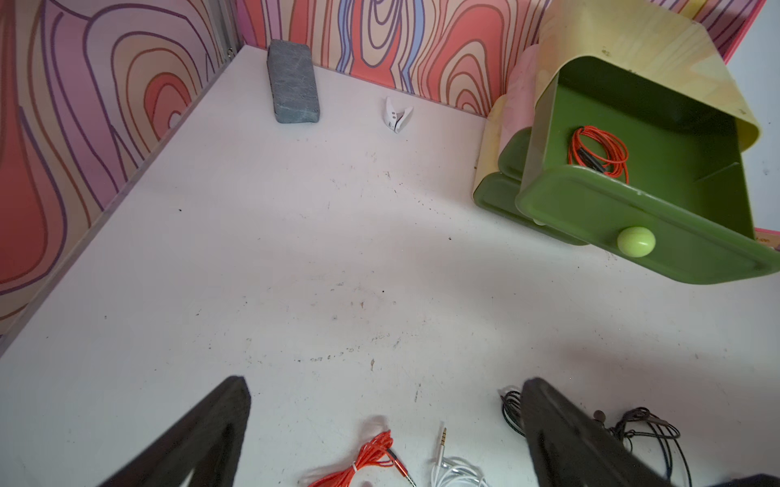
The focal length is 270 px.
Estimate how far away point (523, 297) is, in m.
0.375
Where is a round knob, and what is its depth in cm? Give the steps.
Position in the image: (635, 239)
Edge pixels: (636, 226), (636, 257)
Span in the image = 257 - 226 = 31 px
Real span ≈ 2.4 cm
Depth = focal length * real span / span in the image = 270 * 2.4 / 31 = 20.9 cm
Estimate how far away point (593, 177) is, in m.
0.199
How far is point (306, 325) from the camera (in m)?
0.301
